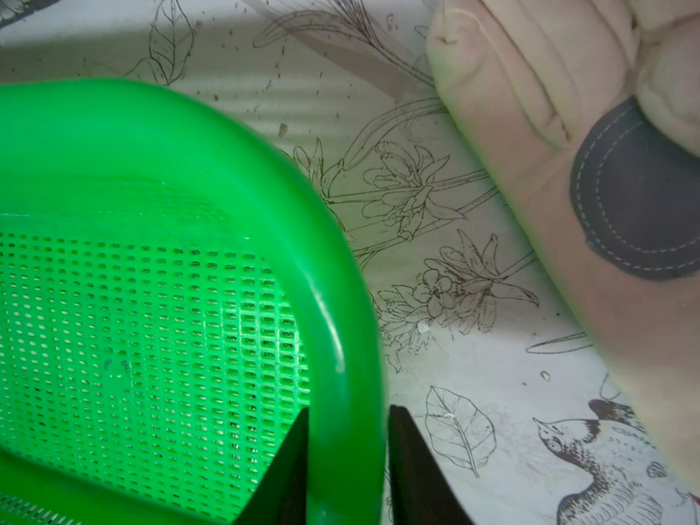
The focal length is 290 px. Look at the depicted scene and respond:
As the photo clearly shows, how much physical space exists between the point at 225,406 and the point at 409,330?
103mm

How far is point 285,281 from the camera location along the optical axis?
69mm

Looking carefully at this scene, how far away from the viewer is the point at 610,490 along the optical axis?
13.8 centimetres

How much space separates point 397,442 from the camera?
3.11 inches

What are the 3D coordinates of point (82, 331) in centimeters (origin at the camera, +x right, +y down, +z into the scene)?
(-15.3, 3.7, 17.1)

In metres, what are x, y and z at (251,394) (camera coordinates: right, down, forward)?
(-0.049, 0.061, 0.149)

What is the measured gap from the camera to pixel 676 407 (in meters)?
0.12

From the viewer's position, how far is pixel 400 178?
141mm

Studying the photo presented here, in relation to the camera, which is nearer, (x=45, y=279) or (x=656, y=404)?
(x=656, y=404)

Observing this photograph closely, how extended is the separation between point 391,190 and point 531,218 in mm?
62

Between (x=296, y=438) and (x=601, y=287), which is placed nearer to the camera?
(x=296, y=438)

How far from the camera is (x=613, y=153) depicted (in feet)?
0.36

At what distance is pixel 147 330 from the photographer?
164 millimetres

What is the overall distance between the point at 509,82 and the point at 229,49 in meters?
0.14

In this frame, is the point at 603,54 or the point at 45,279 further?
the point at 45,279

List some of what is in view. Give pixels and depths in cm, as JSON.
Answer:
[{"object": "flower-printed table", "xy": [465, 386], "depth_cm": 14.9}, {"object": "green plastic basket", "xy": [78, 118], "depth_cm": 6.8}, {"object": "cream fabric work glove", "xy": [533, 114], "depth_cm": 11.3}]

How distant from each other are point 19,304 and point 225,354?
137 mm

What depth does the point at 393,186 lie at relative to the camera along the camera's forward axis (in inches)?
5.61
